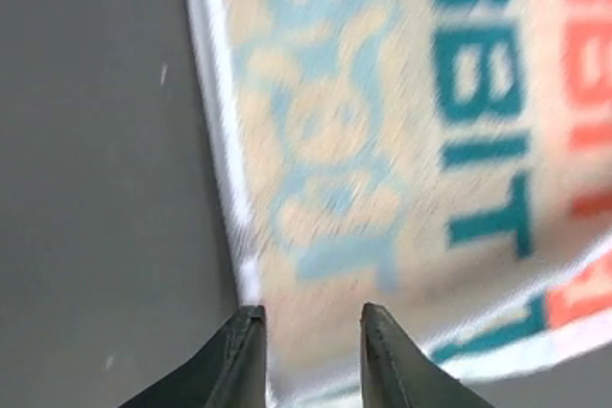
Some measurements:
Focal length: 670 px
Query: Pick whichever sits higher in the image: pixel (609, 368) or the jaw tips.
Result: the jaw tips
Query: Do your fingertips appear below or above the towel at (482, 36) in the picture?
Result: below
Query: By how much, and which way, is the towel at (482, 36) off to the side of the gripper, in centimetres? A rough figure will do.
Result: 6 centimetres right
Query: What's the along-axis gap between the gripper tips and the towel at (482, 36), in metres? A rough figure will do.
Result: roughly 0.13 metres
